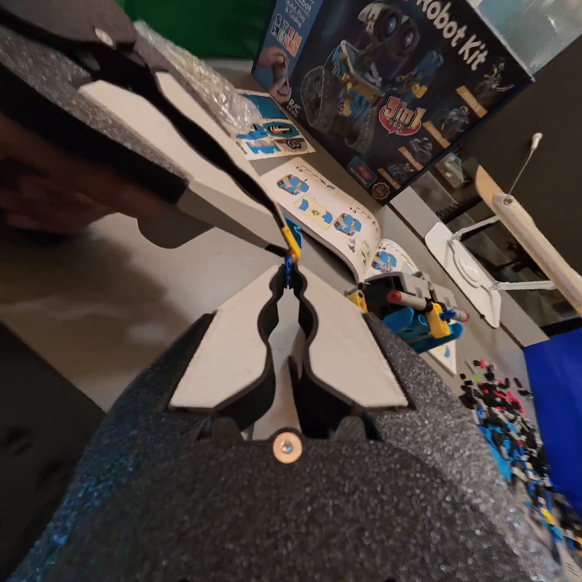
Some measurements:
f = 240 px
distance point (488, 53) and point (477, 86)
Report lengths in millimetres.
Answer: 29 millimetres
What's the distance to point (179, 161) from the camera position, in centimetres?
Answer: 9.7 centimetres
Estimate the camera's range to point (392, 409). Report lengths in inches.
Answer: 2.5 inches
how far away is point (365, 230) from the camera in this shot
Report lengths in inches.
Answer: 13.6 inches
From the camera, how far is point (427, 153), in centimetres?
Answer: 37.0 centimetres
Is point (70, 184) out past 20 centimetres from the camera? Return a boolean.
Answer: false
